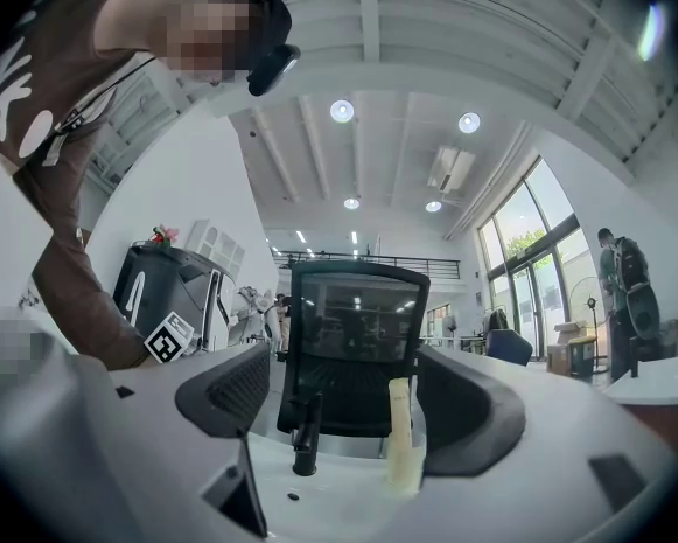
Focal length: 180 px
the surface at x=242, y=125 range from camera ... 150.6 in
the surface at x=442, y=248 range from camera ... 235.2 in
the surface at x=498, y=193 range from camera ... 139.6 in
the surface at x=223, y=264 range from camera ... 95.4 in
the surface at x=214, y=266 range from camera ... 39.7 in
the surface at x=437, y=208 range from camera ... 200.9 in
